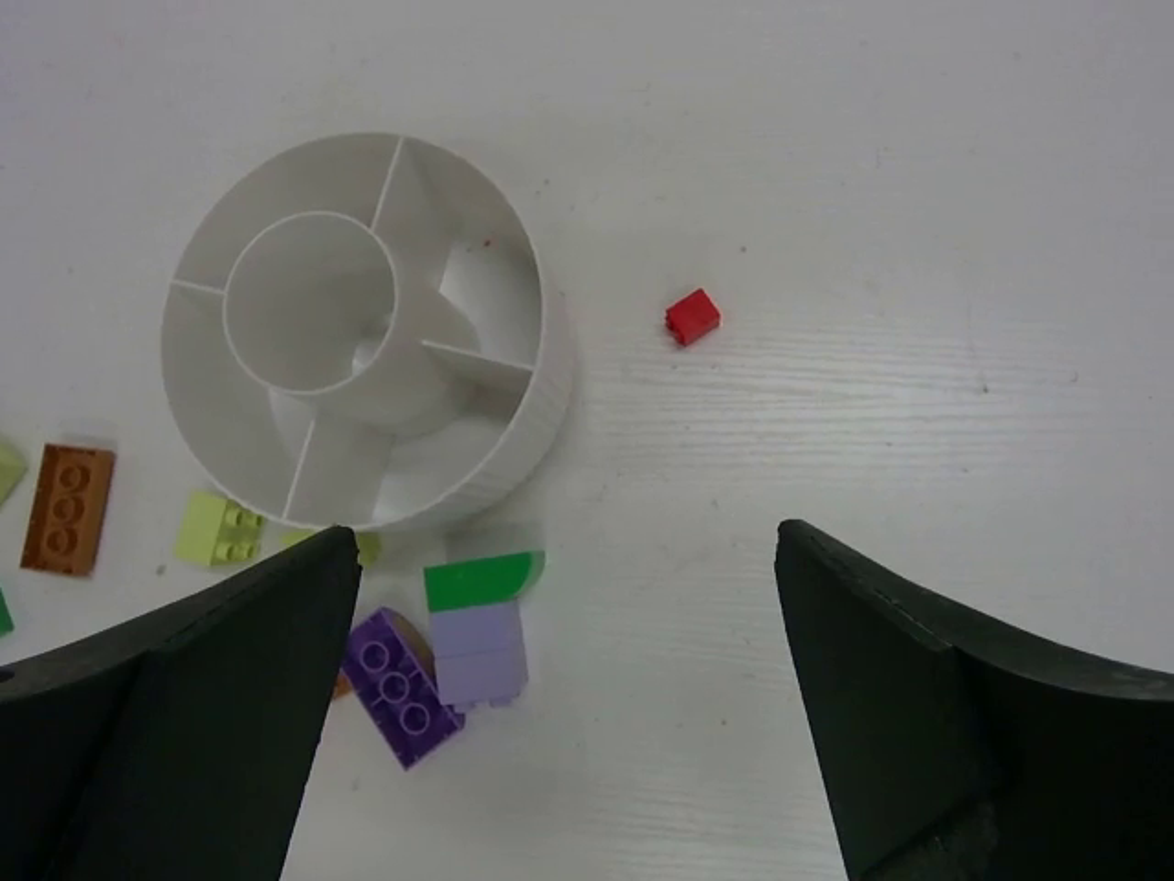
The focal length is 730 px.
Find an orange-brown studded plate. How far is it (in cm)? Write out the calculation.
Location: (63, 536)
Edge pixels: (56, 572), (80, 448)
Apparent size = √((80 − 56)² + (572 − 448)²) = 126 px
Real size ≈ 6.3 cm
Depth = focal length × real size ÷ apparent size = 730 × 6.3 ÷ 126 = 36.5 cm
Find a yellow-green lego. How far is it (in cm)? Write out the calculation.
Location: (222, 531)
Edge pixels: (184, 522), (259, 547)
Apparent size = √((259 − 184)² + (547 − 522)²) = 79 px
Real size ≈ 3.5 cm
Depth = focal length × real size ÷ apparent size = 730 × 3.5 ÷ 79 = 32.3 cm
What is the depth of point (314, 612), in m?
0.126
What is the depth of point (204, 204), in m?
0.381
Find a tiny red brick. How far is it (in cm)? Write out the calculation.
Location: (694, 316)
Edge pixels: (672, 331), (713, 304)
Apparent size = √((713 − 672)² + (331 − 304)²) = 49 px
Real size ≈ 2.2 cm
Depth = focal length × real size ÷ apparent size = 730 × 2.2 ÷ 49 = 32.8 cm
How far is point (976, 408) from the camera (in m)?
0.317
